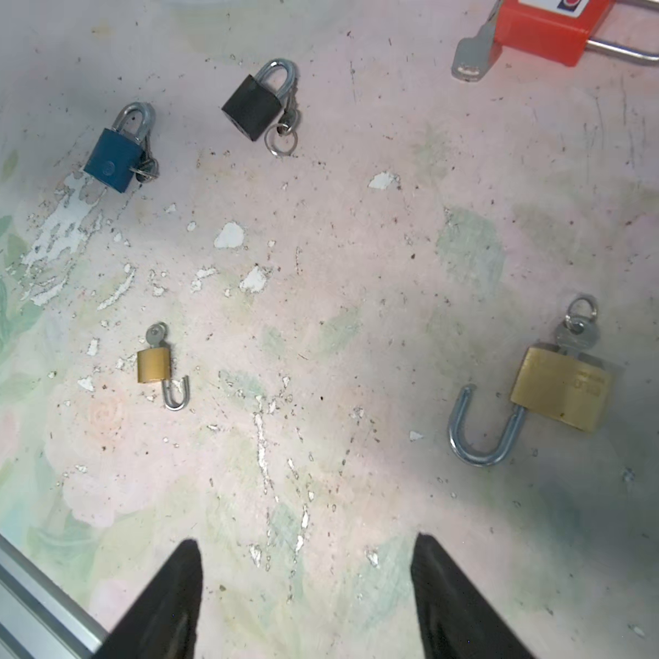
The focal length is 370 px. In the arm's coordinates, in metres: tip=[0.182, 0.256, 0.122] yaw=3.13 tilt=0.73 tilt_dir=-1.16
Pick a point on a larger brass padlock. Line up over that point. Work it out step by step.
Larger brass padlock: pixel (560, 393)
Where the gripper would land: (369, 485)
Error right in the image ≈ 0.090 m
Error up in the image ≈ 0.042 m
Image right, in the arm's axes = (cos(yaw), sin(yaw)) = (cos(3.13), sin(3.13)) = (-1.000, 0.012)
Image up, in the arm's axes = (-sin(yaw), cos(yaw)) = (-0.012, -1.000)
Move = error right × image right + error up × image up = 0.090 × (-1.000, 0.012) + 0.042 × (-0.012, -1.000) = (-0.091, -0.041) m
Target = tip + move = (0.182, 0.256) + (-0.091, -0.041) = (0.091, 0.215) m
Distance to move = √((-0.091)² + (-0.041)²) = 0.100 m
Lined up before the move (within 0.02 m)? 0.100 ≥ 0.02, so no
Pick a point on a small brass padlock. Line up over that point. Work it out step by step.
Small brass padlock: pixel (154, 366)
Where the gripper would land: (369, 485)
Error right in the image ≈ -0.133 m
Error up in the image ≈ 0.064 m
Image right, in the arm's axes = (cos(yaw), sin(yaw)) = (cos(3.13), sin(3.13)) = (-1.000, 0.012)
Image up, in the arm's axes = (-sin(yaw), cos(yaw)) = (-0.012, -1.000)
Move = error right × image right + error up × image up = -0.133 × (-1.000, 0.012) + 0.064 × (-0.012, -1.000) = (0.132, -0.066) m
Target = tip + move = (0.182, 0.256) + (0.132, -0.066) = (0.314, 0.190) m
Distance to move = √(0.132² + (-0.066)²) = 0.148 m
Lined up before the move (within 0.02 m)? 0.148 ≥ 0.02, so no
